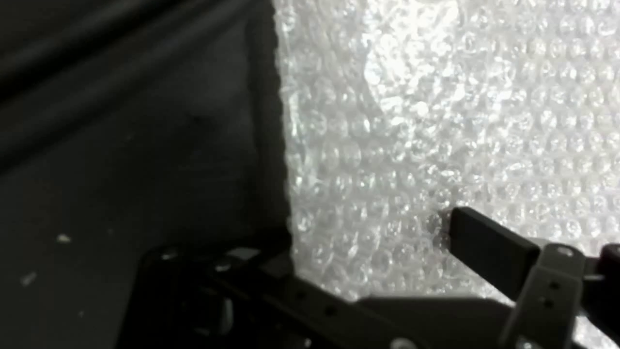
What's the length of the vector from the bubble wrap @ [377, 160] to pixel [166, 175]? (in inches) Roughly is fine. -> It's about 3 inches.
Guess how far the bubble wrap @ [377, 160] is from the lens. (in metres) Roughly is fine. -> About 0.15 metres from the camera.
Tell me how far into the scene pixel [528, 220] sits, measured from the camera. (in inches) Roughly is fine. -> I'd say 6 inches.
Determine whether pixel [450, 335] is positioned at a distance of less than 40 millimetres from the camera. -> No
